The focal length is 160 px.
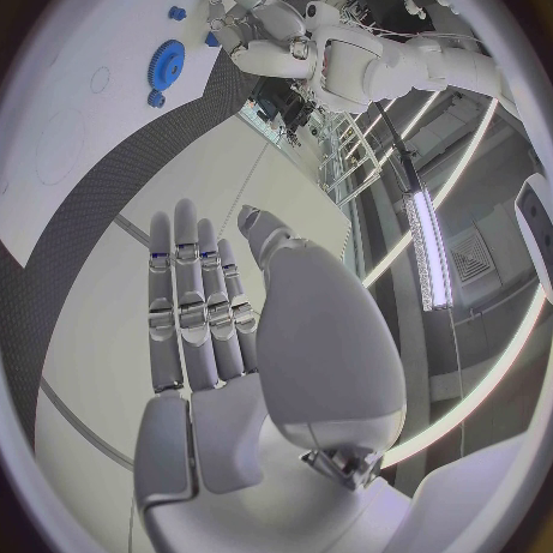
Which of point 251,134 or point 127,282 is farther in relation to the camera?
point 251,134

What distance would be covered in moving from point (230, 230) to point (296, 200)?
58.5 centimetres

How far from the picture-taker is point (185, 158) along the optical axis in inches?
36.79

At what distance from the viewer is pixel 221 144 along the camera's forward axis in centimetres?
101.4

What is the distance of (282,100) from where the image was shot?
1.385m

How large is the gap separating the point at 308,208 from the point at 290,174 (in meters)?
0.281

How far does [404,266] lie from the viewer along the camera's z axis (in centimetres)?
192.2

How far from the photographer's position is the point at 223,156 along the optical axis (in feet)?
3.434

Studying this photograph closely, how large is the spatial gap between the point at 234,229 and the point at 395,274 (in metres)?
2.244

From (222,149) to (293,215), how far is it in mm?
713

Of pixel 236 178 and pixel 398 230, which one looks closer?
pixel 236 178

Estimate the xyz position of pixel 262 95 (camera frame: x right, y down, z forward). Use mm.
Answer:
(-150, -1580, 1341)

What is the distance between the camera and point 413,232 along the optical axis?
1.570 ft

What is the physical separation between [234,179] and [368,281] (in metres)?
1.508

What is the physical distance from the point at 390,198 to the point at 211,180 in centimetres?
289.8

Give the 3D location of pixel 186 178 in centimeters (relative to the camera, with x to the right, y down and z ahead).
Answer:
(-62.9, -55.3, 95.5)

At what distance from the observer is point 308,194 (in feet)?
4.364

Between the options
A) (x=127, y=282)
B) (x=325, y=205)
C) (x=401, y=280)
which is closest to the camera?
(x=127, y=282)

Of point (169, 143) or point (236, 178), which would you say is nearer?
point (169, 143)

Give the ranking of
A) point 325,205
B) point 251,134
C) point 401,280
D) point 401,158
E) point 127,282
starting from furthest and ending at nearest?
point 401,280
point 325,205
point 251,134
point 127,282
point 401,158

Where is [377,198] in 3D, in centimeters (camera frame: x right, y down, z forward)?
(192.3, -118.7, 261.6)

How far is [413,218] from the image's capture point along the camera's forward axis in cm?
48.1

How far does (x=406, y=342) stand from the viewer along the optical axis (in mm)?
1569
